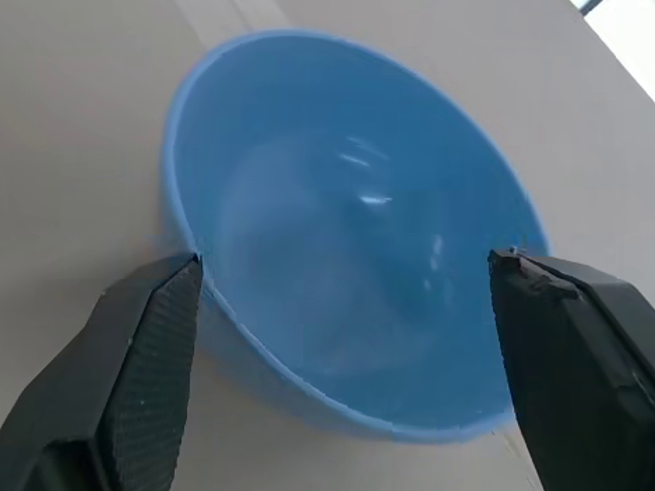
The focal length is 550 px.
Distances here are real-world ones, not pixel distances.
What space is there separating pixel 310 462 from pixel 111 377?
122 mm

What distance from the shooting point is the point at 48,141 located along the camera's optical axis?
0.183 meters

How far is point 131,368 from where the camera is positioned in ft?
0.213

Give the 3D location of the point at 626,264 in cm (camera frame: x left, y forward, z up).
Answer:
(-18.5, 35.2, -1.1)

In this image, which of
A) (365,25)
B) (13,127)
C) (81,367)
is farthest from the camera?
(365,25)

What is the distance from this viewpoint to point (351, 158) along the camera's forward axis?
0.221m

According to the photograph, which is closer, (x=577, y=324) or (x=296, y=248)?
(x=577, y=324)

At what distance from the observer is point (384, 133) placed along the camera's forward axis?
8.62 inches

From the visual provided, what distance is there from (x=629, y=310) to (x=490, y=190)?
5.67 inches

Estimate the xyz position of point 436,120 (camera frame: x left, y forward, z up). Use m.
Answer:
(-0.042, 0.214, 0.049)

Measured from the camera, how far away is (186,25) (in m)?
0.246

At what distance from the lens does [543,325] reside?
0.081 meters

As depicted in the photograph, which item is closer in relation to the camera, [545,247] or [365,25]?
[545,247]

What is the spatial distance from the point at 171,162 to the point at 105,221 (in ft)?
0.202

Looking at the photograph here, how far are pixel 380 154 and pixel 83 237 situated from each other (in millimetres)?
117

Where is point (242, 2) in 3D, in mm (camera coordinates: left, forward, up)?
(44, 277, 127)

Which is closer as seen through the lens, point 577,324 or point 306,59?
point 577,324

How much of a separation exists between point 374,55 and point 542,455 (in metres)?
0.155

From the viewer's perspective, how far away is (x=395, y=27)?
34.5 cm

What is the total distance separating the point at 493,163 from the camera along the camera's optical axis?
211mm

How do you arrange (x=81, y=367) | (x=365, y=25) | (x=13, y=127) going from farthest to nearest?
(x=365, y=25)
(x=13, y=127)
(x=81, y=367)

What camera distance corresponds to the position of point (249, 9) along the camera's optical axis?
0.277 metres

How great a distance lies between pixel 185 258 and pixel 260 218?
0.343 feet
